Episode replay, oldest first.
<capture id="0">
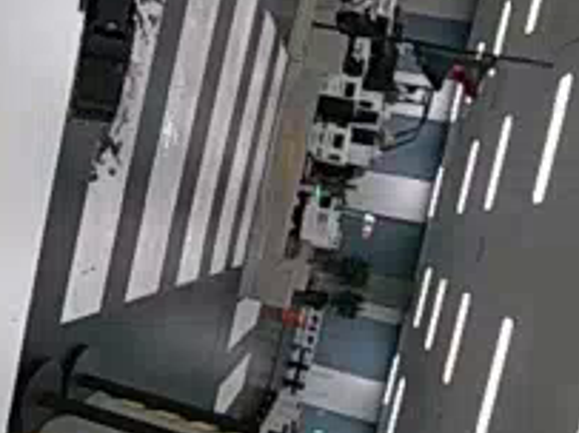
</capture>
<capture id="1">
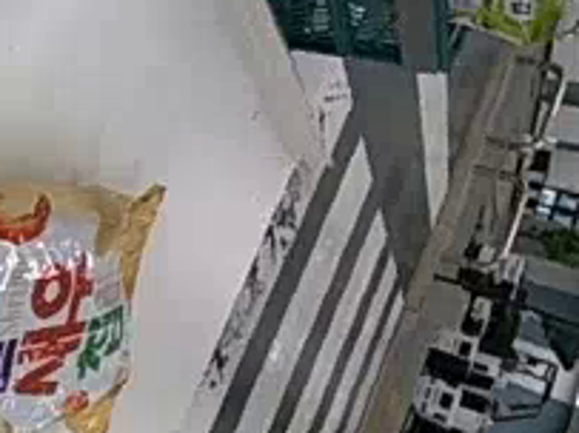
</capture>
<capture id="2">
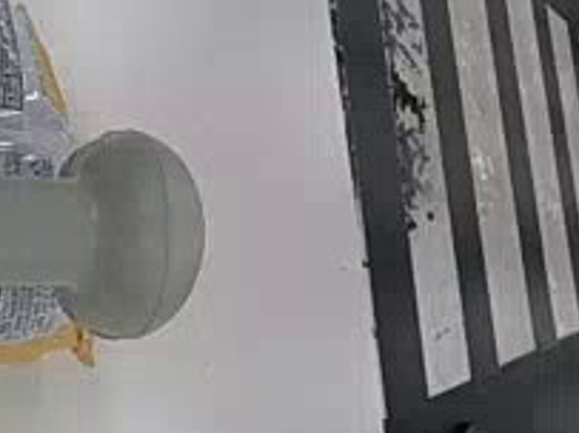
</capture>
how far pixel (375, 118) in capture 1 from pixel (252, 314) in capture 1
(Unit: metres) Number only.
1.51

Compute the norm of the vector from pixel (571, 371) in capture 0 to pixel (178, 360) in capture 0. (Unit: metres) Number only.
2.77

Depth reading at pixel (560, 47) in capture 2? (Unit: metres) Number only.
4.86

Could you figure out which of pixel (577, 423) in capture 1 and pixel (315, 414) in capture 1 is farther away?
pixel (577, 423) in capture 1

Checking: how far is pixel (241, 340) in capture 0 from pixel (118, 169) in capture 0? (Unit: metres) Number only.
5.19

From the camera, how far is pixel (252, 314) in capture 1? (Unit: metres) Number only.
2.83

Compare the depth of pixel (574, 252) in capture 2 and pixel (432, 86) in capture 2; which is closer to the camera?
pixel (432, 86) in capture 2

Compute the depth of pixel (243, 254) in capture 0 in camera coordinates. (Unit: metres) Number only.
6.51

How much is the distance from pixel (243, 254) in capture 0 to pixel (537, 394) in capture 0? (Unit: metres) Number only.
2.93

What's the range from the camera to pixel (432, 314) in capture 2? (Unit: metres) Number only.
2.48

